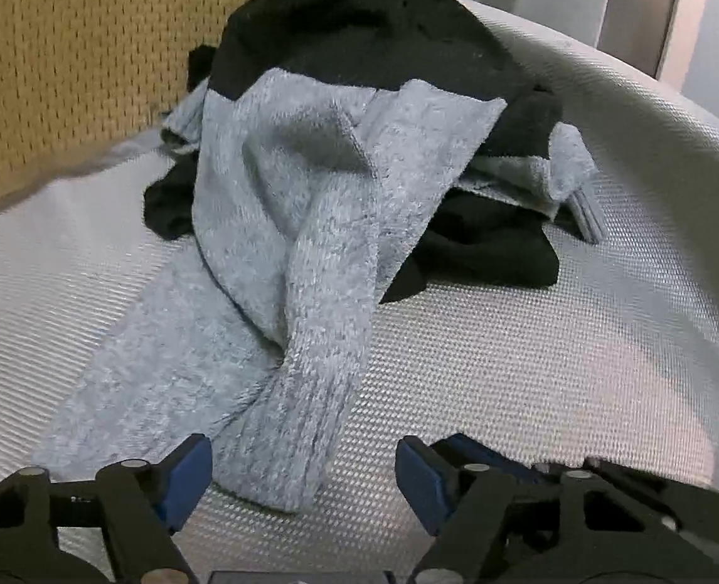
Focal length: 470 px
nearer to lens (point [380, 114] / point [269, 504]): point [269, 504]
measured distance point [489, 58] to point [472, 77]: 3.5 cm
estimated depth of point [472, 77]: 37.8 cm
distant one of point [489, 58], point [321, 445]: point [489, 58]
point [563, 254] depth: 41.0 cm
sensor-to-point [475, 46] distance: 39.2 cm
point [475, 46] to point [563, 254] dist: 20.9 cm
